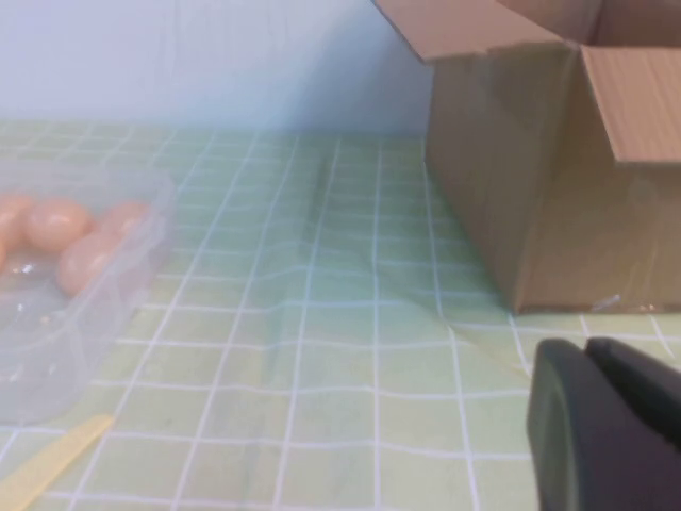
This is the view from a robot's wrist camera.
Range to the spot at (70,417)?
Close to 35.1 cm.
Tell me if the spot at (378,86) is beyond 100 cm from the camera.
No
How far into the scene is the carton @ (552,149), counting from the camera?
The camera is 37.9 cm from the carton @ (552,149).
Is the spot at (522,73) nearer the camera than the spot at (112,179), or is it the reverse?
I'd say the spot at (522,73).
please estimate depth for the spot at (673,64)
The spot at (673,64) sits about 34.7 cm away.
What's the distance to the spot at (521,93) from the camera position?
Looks like 41.3 cm.
